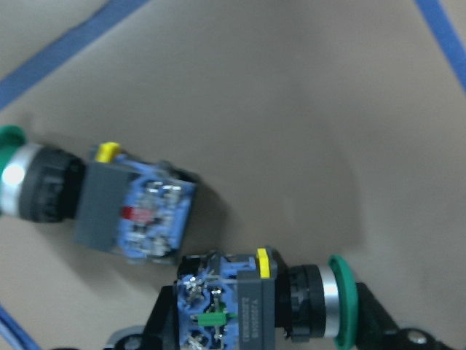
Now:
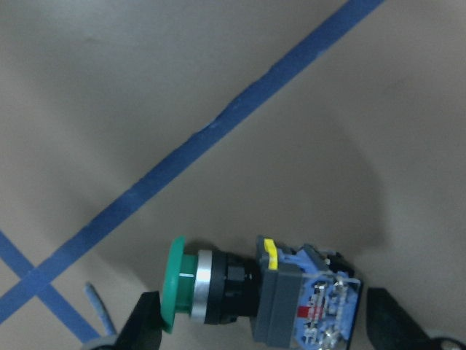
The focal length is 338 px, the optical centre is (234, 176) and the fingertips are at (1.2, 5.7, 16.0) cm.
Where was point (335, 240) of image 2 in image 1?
[202, 166]
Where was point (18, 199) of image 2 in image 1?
out of view
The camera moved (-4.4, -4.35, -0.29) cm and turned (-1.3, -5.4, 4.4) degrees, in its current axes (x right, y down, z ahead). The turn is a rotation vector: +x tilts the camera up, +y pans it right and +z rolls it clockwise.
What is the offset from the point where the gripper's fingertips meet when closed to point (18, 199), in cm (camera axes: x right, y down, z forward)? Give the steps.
Match in image 1: out of view, so can't triangulate
Depth ~ 15.7 cm
Right of the camera = (x - centre x) * depth / focal length = (18 - 234) * 15.7 / 338 = -10.0 cm
Down from the camera = (y - centre y) * depth / focal length = (199 - 176) * 15.7 / 338 = 1.1 cm
From the fingertips = (right, down, depth) - fingertips = (-10.0, 1.1, 15.7) - (1.2, 5.7, 16.0) = (-11.2, -4.6, -0.3) cm
Would closing now pinch that exact spot? no
